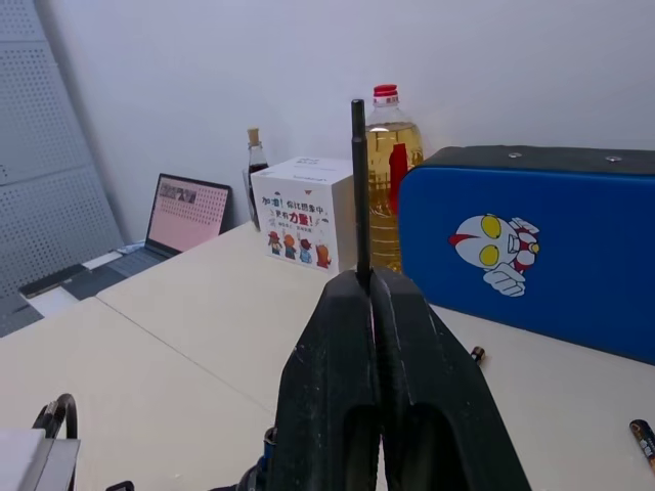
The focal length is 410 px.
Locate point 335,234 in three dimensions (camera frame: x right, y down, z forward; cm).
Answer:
(2.0, -1.9, 58.5)

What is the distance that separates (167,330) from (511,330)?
1.414 feet

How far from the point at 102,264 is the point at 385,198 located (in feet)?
3.026

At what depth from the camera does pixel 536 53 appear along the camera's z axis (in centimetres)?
44.9

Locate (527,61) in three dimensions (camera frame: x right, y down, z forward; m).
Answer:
(0.238, -0.216, 0.457)

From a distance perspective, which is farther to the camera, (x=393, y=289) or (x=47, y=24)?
(x=47, y=24)

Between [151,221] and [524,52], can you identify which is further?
[151,221]

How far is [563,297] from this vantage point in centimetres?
40.4

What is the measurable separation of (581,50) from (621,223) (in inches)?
8.09

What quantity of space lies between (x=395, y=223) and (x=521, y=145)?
178 millimetres

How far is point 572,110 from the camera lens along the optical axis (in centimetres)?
44.6

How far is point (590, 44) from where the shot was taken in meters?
0.417

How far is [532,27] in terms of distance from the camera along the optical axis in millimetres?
443

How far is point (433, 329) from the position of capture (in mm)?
70

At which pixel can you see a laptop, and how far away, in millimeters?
(186, 213), 1066 millimeters

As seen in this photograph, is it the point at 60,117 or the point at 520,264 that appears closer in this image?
the point at 520,264

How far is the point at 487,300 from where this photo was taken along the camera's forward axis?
1.504 feet

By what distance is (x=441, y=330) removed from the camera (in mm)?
70
